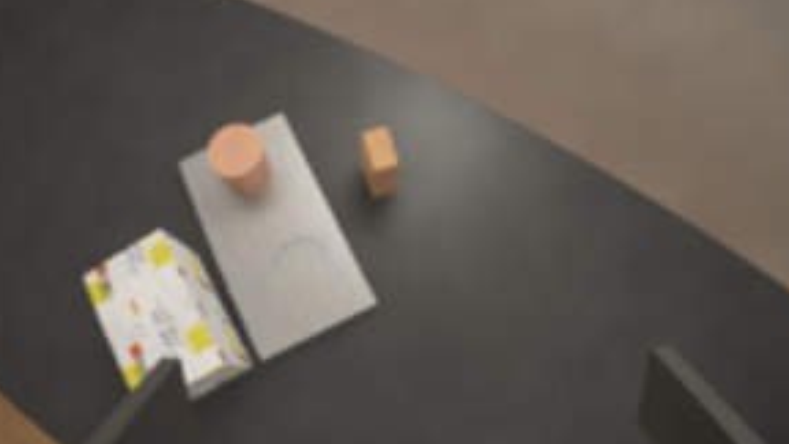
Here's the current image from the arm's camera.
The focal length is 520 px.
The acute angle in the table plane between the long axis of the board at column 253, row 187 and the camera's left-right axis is 63°.
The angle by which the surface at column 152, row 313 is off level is 0°.
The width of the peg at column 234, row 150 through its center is 4.8 cm.
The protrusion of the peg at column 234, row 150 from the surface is 5.0 cm.
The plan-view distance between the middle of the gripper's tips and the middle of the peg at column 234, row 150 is 22.2 cm.
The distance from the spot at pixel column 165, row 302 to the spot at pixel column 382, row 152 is 20.7 cm.
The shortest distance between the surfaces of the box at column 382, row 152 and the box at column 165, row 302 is 17.0 cm.
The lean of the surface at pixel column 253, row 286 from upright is 90°.
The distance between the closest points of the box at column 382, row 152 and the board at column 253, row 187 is 4.2 cm.
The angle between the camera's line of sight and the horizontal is 73°.
